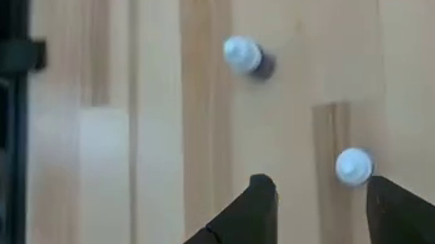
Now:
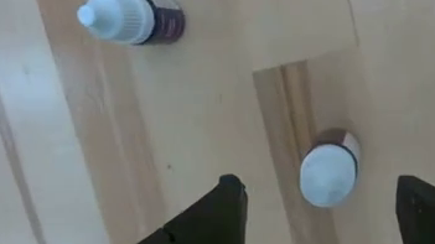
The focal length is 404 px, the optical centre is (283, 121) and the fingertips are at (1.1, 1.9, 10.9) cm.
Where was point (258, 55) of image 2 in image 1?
[318, 93]
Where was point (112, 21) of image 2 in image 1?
[240, 52]
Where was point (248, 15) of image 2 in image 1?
[317, 68]
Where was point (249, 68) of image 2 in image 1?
[310, 102]
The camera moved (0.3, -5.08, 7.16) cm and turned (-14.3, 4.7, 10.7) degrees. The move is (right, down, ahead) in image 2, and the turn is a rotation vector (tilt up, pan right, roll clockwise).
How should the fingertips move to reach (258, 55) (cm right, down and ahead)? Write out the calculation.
Same point in image 1: (318, 93)
Lens distortion: small
With the camera's turn undone = (318, 93) rotated by (14.3, -4.7, -10.7) degrees = (270, -15)
Shift in y = -15 − 55 = -70 px
Pixels from centre = -15 − 121 = -136 px
Depth = (focal length × move down − pixels from centre × move ahead) / shift = (404 × (-5.08) − (-136) × 7.16) / (-70) = (-2052.32 − (-973.76)) / (-70) = -1078.56 / (-70) = 15.4 cm
Right of the camera = (x − centre x) × depth / focal length = (258 − 283) × 15.4 / 404 = -1.0 cm
Down from the camera = (y − centre y) × depth / focal length = (55 − 121) × 15.4 / 404 = -2.5 cm
From the fingertips = (right, down, depth) − fingertips = (-1.0, -2.5, 15.4) − (1.1, 1.9, 10.9) = (-2.1, -4.4, 4.5) cm
Between the fingers? no
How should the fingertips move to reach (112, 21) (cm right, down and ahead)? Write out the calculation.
Same point in image 1: (240, 52)
Lens distortion: small
With the camera's turn undone = (240, 52) rotated by (14.3, -4.7, -10.7) degrees = (178, -46)
Shift in y = -46 − 21 = -67 px
Pixels from centre = -46 − 121 = -167 px
Depth = (focal length × move down − pixels from centre × move ahead) / shift = (404 × (-5.08) − (-167) × 7.16) / (-67) = (-2052.32 − (-1195.72)) / (-67) = -856.6 / (-67) = 12.8 cm
Right of the camera = (x − centre x) × depth / focal length = (112 − 283) × 12.8 / 404 = -5.4 cm
Down from the camera = (y − centre y) × depth / focal length = (21 − 121) × 12.8 / 404 = -3.2 cm
From the fingertips = (right, down, depth) − fingertips = (-5.4, -3.2, 12.8) − (1.1, 1.9, 10.9) = (-6.5, -5.1, 1.9) cm
Between the fingers? no
